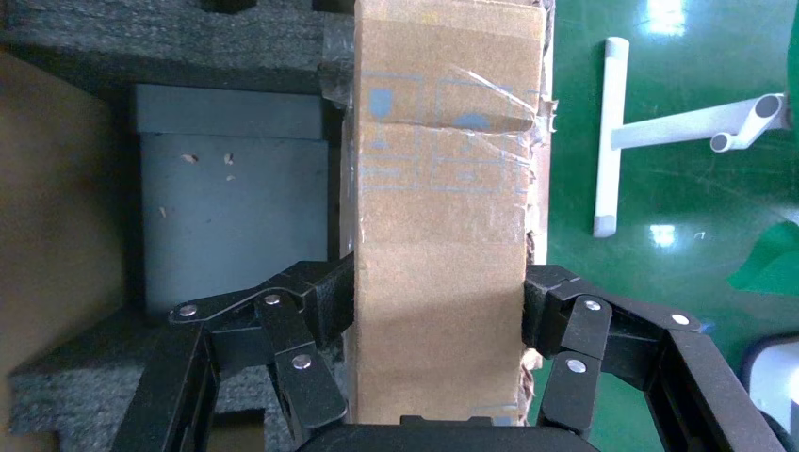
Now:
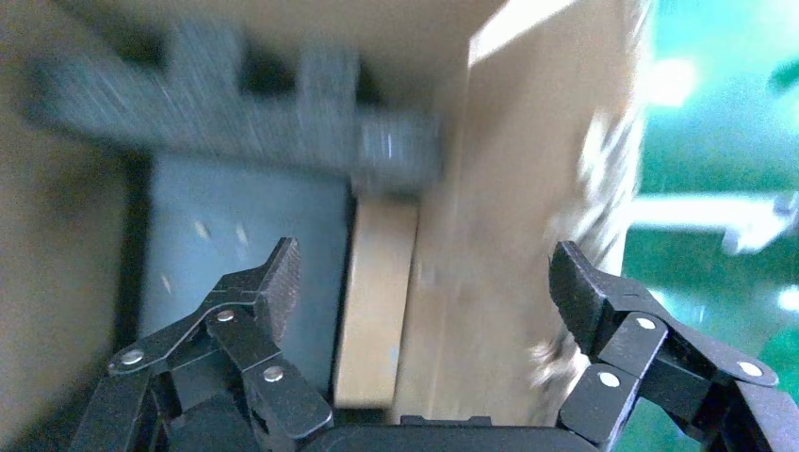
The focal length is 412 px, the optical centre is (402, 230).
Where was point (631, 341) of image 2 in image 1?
on the gripper
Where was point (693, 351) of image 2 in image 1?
on the gripper
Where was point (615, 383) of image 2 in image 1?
on the gripper
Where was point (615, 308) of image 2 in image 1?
on the gripper
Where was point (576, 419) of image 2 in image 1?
on the gripper
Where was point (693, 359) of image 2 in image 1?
on the gripper
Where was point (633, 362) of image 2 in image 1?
on the gripper
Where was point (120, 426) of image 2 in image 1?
on the gripper
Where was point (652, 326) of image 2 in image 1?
on the gripper
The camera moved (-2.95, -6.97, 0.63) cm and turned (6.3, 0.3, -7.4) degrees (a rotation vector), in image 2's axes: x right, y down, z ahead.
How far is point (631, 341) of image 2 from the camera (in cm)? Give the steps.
Same point in image 1: it moves with the camera, so can't triangulate
Depth ≈ 9.4 cm
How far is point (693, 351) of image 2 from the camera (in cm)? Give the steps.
Same point in image 1: it moves with the camera, so can't triangulate
Depth ≈ 9.4 cm
